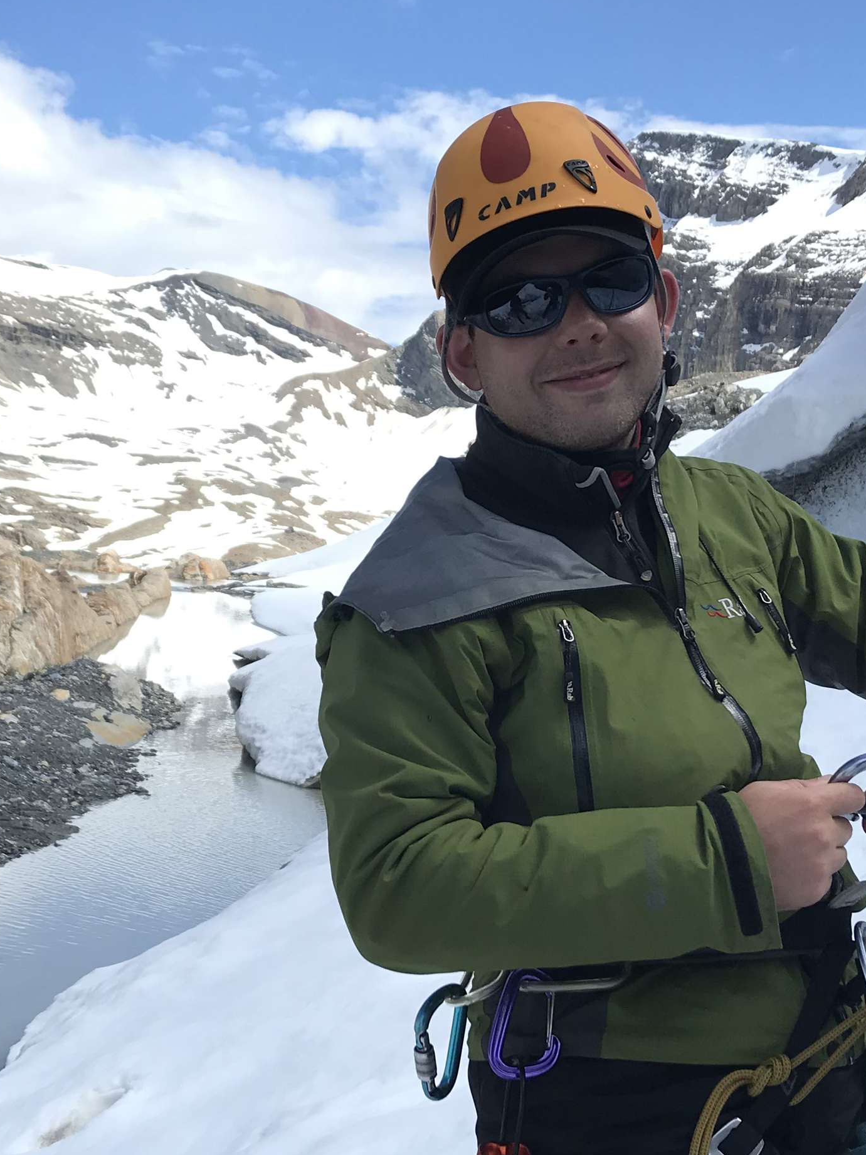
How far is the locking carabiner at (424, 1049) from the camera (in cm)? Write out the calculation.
Edge pixels: (442, 986), (435, 1100)
True size ~ 14.7 cm
Apparent size = sqrt((442 - 435)**2 + (1100 - 986)**2) = 114 px
Focal length ~ 1200 px
Distance = focal length * true size / apparent size = 1200 * 14.7 / 114 = 154.7 cm
